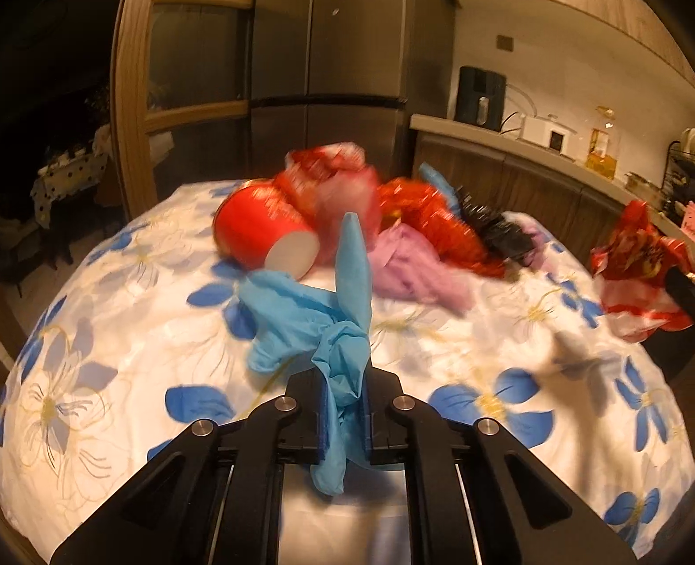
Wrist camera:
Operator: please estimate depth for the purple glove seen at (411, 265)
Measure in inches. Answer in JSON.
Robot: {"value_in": 9}
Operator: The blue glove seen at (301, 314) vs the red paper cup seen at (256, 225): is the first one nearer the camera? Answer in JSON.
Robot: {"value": true}
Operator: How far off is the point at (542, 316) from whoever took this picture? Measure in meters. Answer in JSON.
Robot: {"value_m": 0.21}
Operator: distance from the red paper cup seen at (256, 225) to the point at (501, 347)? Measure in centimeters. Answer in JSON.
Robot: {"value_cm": 21}
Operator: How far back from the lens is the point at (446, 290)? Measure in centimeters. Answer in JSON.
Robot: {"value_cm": 21}
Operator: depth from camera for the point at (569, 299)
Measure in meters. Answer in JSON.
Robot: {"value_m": 0.24}
